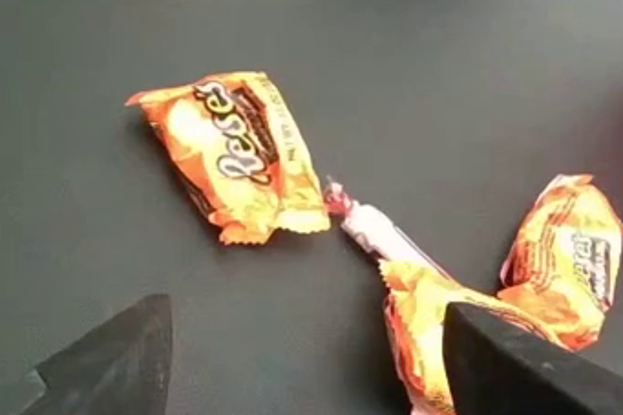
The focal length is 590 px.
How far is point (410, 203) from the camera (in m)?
0.227
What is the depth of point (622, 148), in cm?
26.7
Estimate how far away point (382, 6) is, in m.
0.280
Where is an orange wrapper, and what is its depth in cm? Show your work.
Position in the image: (232, 156)
Edges: (193, 83), (292, 231)
Size in the image = √((292 - 193)² + (231 - 83)²) = 178 px
Physical size ≈ 6.2 cm
Depth = focal length × physical size / size in the image = 590 × 6.2 / 178 = 20.6 cm
